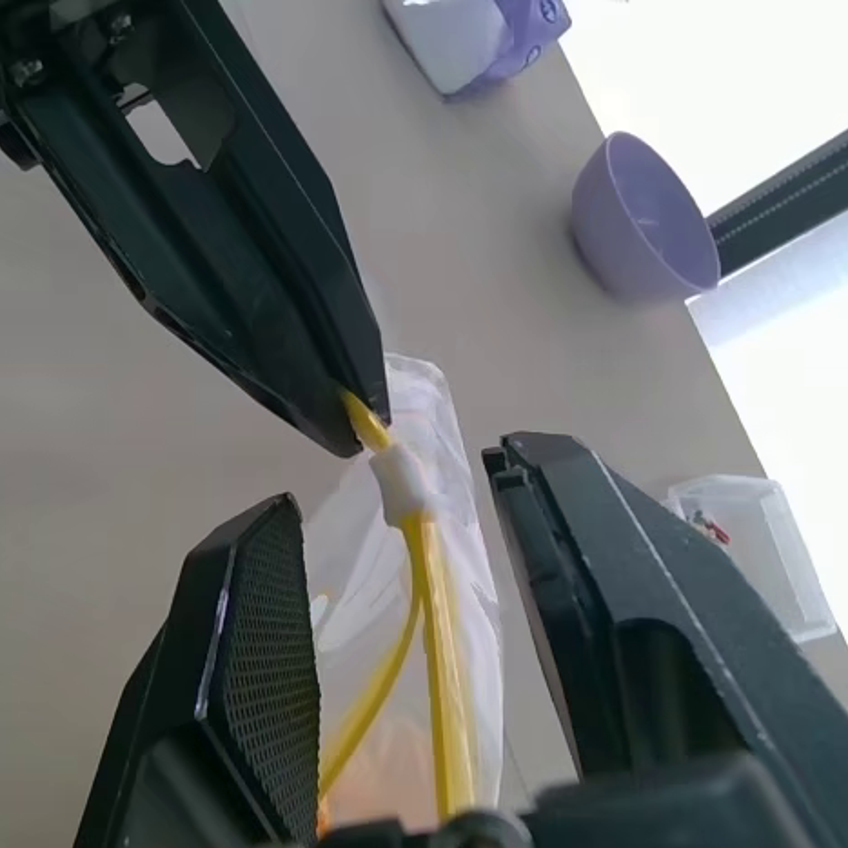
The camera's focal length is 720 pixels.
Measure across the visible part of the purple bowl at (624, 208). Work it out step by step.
True size ~ 11.8 cm
Edge pixels: (591, 159), (683, 296)
Size in the image = sqrt((683 - 591)**2 + (296 - 159)**2) = 165 px
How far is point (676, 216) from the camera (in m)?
0.582
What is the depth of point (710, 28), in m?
0.719
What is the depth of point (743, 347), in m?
0.767
